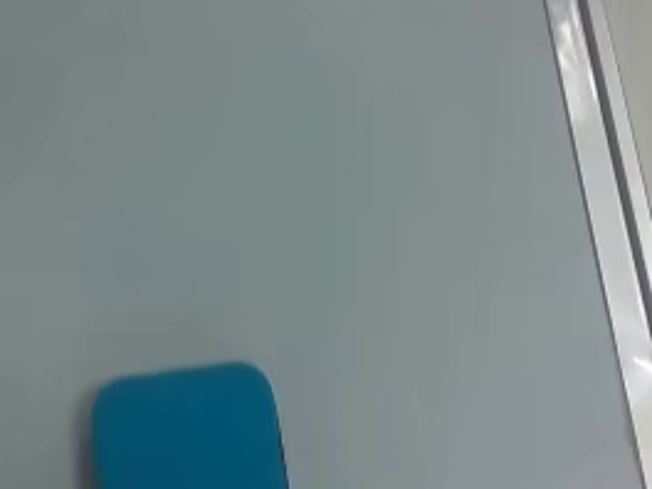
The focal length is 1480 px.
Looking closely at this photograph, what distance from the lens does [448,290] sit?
43.1cm

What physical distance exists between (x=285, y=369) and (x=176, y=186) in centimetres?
6.6

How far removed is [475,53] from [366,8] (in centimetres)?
3.7

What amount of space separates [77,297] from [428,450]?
0.108 metres

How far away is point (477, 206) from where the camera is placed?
0.443 m

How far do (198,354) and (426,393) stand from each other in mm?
64

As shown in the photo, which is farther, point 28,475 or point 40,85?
point 40,85

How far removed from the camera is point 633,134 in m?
0.455

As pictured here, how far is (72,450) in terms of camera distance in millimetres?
409

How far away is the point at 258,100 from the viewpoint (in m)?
0.457

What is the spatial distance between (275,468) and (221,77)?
0.426 feet

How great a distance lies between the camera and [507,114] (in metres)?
0.456

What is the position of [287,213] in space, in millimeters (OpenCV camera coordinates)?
(-11, -9, 441)

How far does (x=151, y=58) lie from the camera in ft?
1.515

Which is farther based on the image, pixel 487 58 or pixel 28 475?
pixel 487 58

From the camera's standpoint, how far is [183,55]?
1.518 ft

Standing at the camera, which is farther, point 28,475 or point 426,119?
point 426,119

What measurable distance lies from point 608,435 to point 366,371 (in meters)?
0.065

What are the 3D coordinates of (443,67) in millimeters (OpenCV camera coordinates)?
(36, -54, 463)

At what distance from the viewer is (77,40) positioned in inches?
18.25

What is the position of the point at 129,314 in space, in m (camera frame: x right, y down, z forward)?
(-0.056, 0.020, 0.426)
